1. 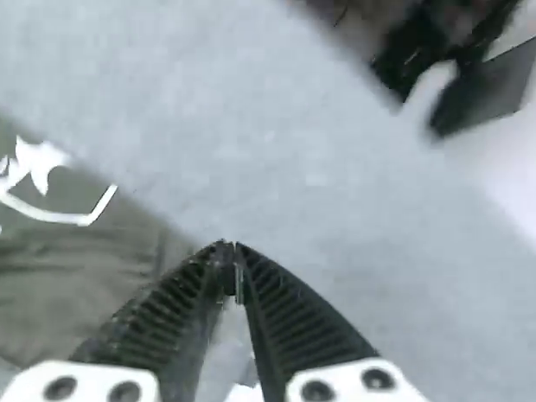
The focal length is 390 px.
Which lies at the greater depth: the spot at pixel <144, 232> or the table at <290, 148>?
table at <290, 148>
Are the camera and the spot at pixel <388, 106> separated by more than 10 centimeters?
yes
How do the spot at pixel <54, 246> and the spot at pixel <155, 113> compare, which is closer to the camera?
spot at pixel <54, 246>
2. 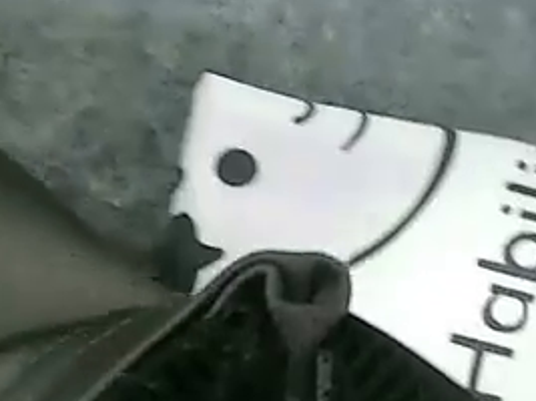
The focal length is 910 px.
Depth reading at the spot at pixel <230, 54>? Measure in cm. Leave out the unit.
24
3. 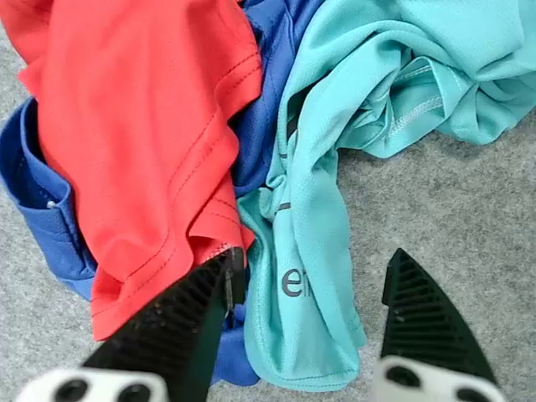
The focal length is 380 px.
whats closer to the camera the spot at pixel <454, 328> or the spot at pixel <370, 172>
spot at pixel <454, 328>
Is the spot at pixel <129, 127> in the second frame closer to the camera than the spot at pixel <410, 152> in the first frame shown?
yes
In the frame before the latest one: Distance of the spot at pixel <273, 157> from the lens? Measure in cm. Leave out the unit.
23
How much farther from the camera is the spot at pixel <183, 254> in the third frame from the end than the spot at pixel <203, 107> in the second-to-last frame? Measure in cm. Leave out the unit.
3
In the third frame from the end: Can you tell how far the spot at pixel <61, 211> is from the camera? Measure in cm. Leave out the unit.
25
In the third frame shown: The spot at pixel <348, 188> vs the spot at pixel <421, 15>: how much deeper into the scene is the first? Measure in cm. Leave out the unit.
5
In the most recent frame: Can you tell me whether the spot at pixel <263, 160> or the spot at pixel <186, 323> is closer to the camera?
spot at pixel <186, 323>
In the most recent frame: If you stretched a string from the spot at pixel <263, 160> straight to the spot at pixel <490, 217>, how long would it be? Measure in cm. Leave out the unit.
14
